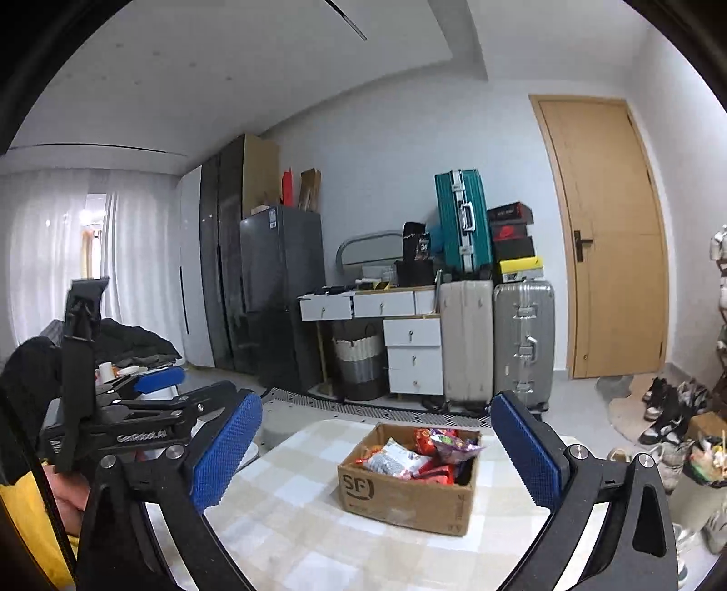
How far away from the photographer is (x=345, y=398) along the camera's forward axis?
6.055ft

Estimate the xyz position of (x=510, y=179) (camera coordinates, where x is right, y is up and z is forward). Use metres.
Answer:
(0.956, 0.950, 1.633)

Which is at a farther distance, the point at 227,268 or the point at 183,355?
the point at 183,355

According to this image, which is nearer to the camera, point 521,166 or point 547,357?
point 547,357

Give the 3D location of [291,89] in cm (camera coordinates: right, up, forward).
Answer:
(-72.4, 192.8, 172.8)

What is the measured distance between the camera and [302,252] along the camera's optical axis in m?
2.02

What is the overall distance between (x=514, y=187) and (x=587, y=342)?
3.988ft

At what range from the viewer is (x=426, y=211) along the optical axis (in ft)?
6.22

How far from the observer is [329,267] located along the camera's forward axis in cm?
223.8

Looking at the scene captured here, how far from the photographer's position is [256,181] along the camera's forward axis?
6.880 ft

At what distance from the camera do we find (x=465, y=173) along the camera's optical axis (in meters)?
1.39

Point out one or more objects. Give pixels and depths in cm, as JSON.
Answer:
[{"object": "checked table", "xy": [291, 522], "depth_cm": 33.9}]

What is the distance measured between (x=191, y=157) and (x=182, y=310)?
68.85 inches

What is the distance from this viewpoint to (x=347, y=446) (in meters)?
0.57

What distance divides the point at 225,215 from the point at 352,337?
5.195ft

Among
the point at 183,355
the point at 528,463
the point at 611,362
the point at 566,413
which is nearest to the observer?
the point at 528,463

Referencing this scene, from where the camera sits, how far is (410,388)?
1.65 meters

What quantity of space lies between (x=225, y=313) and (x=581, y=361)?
2958 mm
